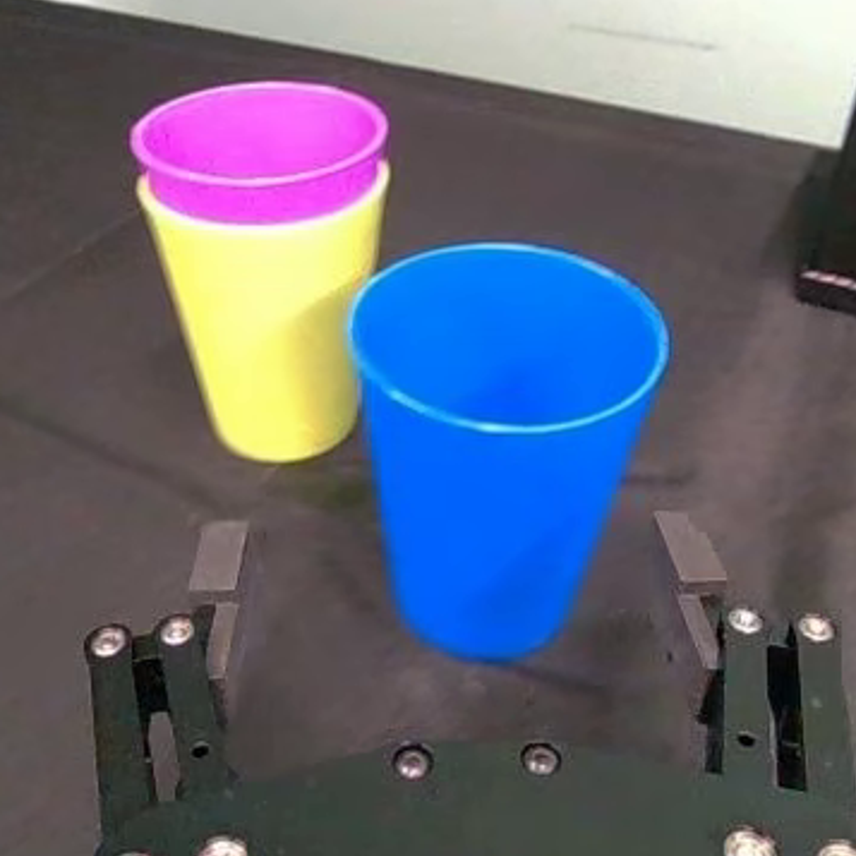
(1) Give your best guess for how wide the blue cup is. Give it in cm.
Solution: 5.3 cm
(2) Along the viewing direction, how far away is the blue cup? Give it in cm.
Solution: 22.7 cm
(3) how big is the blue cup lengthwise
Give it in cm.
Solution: 9.2 cm
